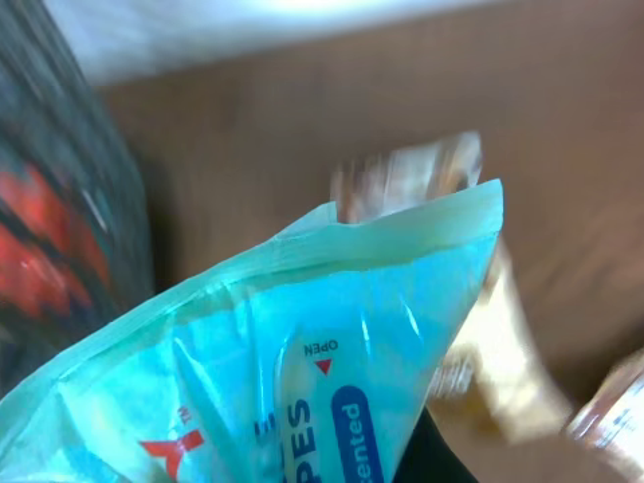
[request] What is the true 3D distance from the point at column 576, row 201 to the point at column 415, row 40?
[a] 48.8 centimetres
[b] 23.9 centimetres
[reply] b
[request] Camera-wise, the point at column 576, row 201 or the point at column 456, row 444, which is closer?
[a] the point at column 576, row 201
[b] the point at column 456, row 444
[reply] b
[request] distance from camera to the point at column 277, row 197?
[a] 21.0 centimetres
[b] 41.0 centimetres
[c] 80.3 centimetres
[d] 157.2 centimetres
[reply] b
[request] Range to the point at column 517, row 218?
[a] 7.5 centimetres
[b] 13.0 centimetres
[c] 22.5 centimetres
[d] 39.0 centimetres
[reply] d
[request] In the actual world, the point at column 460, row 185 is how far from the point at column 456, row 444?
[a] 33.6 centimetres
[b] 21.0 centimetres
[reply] b
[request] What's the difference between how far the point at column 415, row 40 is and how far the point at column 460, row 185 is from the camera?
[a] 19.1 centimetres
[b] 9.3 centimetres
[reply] b
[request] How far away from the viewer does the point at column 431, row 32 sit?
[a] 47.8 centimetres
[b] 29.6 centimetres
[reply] a
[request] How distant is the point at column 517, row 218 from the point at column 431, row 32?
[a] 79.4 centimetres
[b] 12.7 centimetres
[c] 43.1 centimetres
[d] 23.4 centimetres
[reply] d
